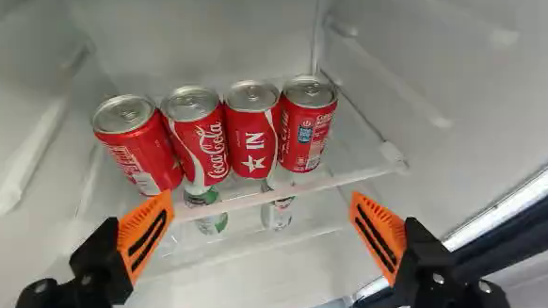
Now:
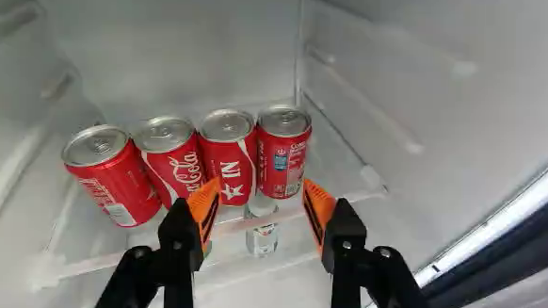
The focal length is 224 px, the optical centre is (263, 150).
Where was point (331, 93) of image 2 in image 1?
[351, 68]
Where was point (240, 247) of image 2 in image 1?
[255, 221]
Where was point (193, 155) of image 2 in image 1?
[218, 126]
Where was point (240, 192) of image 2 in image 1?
[262, 164]
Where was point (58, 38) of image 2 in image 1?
[73, 7]
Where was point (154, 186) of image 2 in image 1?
[179, 156]
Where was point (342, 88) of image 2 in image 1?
[363, 61]
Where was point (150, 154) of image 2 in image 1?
[177, 123]
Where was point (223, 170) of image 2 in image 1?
[248, 142]
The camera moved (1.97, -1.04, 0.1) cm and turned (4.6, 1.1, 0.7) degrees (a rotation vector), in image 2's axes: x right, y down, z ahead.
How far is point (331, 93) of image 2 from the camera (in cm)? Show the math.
Same point in image 1: (351, 68)
Lens distortion: small
Without the rotation = (351, 68) rotated by (-4.6, -1.1, -0.7) degrees = (343, 87)
Parallax in x = 343 - 331 = 12 px
Pixels from centre = 343 - 263 = 80 px
Depth = (focal length * move right - pixels from centre * move ahead) / parallax = (224 * 1.97 - 80 * 0.1) / 12 = (441.28 - 8) / 12 = 433.28 / 12 = 36.1 cm
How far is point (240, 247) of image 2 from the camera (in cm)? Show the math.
Same point in image 1: (255, 221)
Lens distortion: small
Without the rotation = (255, 221) rotated by (-4.6, -1.1, -0.7) degrees = (251, 242)
Parallax in x = 251 - 240 = 11 px
Pixels from centre = 251 - 263 = -12 px
Depth = (focal length * move right - pixels from centre * move ahead) / parallax = (224 * 1.97 - (-12) * 0.1) / 11 = (441.28 - (-1.2)) / 11 = 442.48 / 11 = 40.2 cm
